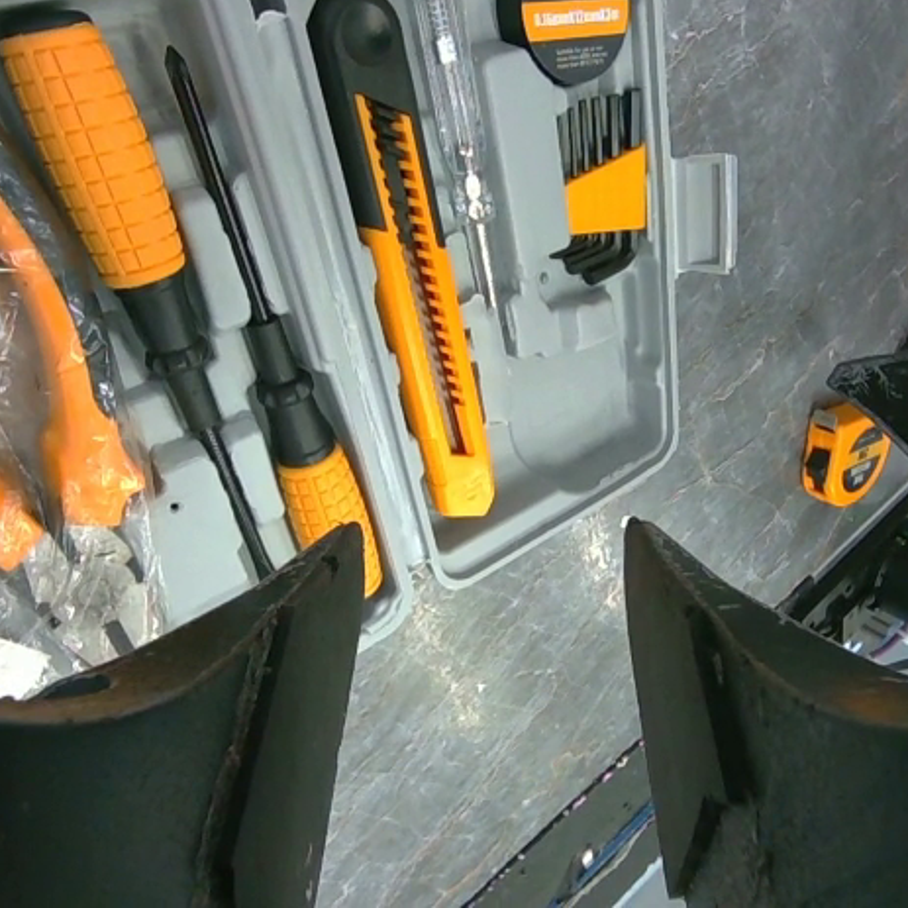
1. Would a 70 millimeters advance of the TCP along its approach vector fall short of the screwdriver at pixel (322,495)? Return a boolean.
false
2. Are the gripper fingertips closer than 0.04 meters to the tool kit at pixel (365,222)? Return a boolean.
false
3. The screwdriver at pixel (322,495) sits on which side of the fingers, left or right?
left
